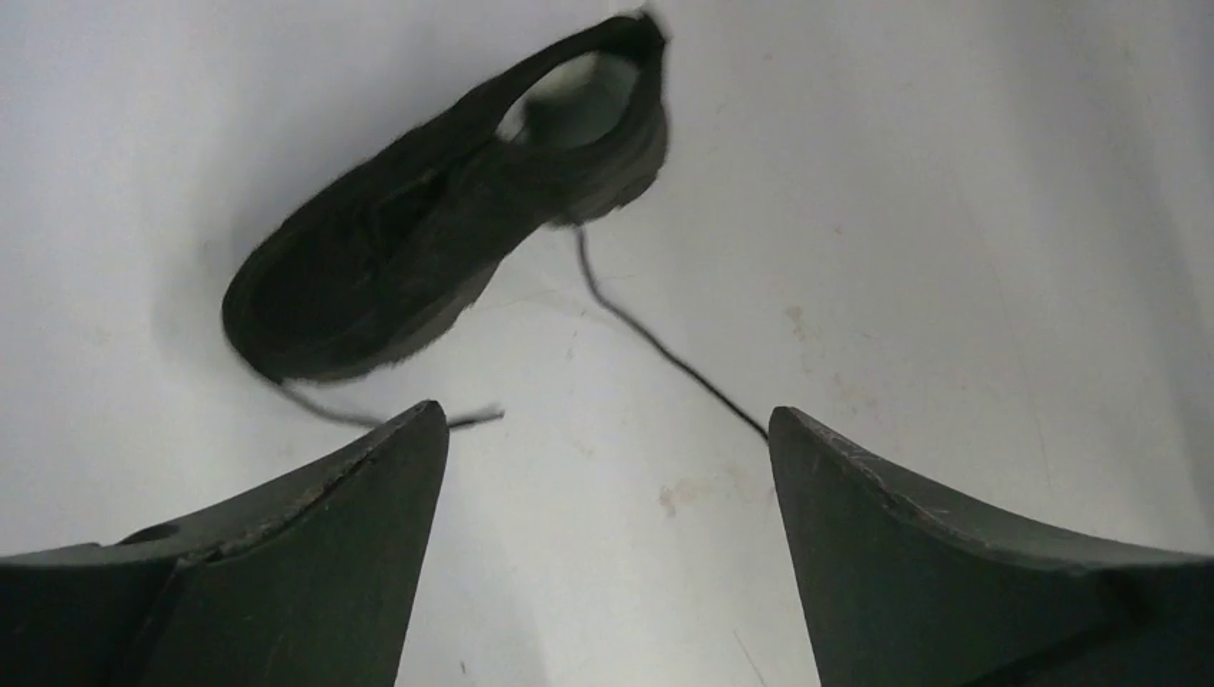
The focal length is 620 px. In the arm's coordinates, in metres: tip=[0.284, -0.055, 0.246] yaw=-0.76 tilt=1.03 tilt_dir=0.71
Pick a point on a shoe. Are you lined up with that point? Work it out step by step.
Shoe: pixel (360, 279)
Spot straight below the gripper: (541, 427)
Offset right in the image ≈ -0.095 m
Offset up in the image ≈ 0.071 m
Image right, in the arm's axes = (cos(yaw), sin(yaw)) = (cos(-0.76), sin(-0.76)) = (0.725, -0.689)
Image up, in the arm's axes = (-sin(yaw), cos(yaw)) = (0.689, 0.725)
Move = offset right · image right + offset up · image up = -0.095 · (0.725, -0.689) + 0.071 · (0.689, 0.725) = (-0.020, 0.117) m
New position = tip + move = (0.284, -0.055) + (-0.020, 0.117) = (0.264, 0.062) m
Distance to move = √((-0.020)² + 0.117²) = 0.119 m
Lined up (within 0.02 m)? 0.119 ≥ 0.02, so no
